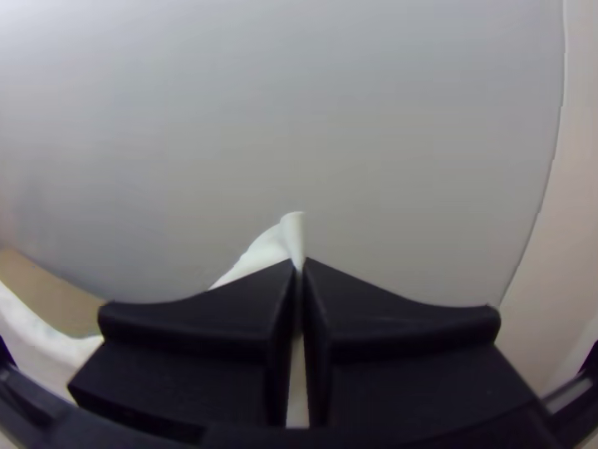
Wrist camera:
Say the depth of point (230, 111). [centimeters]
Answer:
~46.1cm
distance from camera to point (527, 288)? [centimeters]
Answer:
~62.5cm
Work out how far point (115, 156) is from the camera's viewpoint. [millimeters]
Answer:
~483mm
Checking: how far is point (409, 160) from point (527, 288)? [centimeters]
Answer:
~58.0cm
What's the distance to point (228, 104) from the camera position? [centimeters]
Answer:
~45.7cm
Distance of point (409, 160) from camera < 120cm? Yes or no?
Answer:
yes
